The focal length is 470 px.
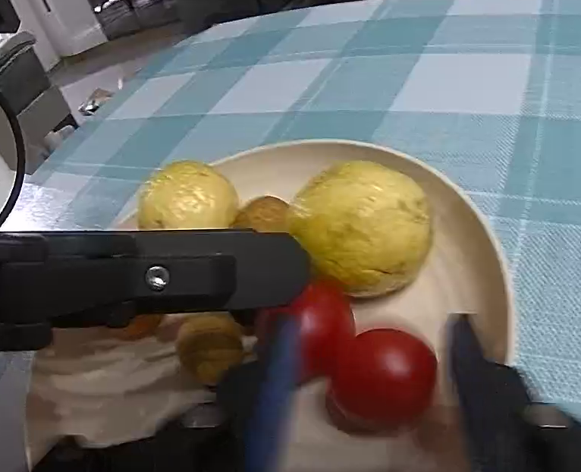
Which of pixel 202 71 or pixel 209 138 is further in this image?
pixel 202 71

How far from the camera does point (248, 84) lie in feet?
1.17

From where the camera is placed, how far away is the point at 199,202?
7.68 inches

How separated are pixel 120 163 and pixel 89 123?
139mm

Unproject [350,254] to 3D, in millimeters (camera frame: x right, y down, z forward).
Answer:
(19, 6, 149)

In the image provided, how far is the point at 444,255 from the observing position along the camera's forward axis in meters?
0.16

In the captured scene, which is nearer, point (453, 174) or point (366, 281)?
point (366, 281)

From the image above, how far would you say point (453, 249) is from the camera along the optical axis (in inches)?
6.33

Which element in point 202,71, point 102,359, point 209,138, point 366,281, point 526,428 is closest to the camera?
point 526,428

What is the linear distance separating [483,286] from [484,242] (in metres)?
0.01

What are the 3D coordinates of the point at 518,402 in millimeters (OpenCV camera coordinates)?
(43, 33, 79)

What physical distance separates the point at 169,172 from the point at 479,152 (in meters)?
0.15

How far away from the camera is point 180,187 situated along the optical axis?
0.20m

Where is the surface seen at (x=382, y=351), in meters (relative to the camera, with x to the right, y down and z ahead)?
(0.025, 0.032, 0.124)

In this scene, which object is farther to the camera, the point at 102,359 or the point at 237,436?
the point at 102,359

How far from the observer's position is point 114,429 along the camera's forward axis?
17.3 centimetres

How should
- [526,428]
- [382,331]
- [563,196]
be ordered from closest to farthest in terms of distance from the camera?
1. [526,428]
2. [382,331]
3. [563,196]

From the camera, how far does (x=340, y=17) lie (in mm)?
396

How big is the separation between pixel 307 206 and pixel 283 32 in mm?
316

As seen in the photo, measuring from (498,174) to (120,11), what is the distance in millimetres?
2931

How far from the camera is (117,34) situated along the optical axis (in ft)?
8.79

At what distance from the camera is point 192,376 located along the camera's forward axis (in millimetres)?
173

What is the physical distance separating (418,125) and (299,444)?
0.580 ft
